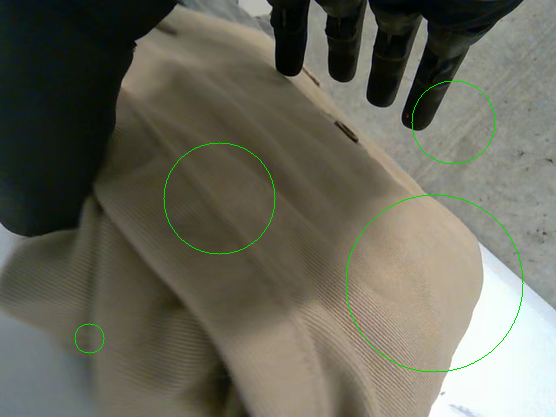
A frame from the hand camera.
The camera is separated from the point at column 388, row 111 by seventy-one centimetres.
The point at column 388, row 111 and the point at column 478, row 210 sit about twenty-six centimetres from each other.
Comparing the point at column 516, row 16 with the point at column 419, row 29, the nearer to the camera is the point at column 516, row 16.
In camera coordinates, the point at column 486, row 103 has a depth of sixty centimetres.
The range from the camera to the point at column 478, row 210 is sixty-one centimetres.
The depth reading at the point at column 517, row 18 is fifty-seven centimetres.
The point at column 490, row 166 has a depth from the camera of sixty centimetres.
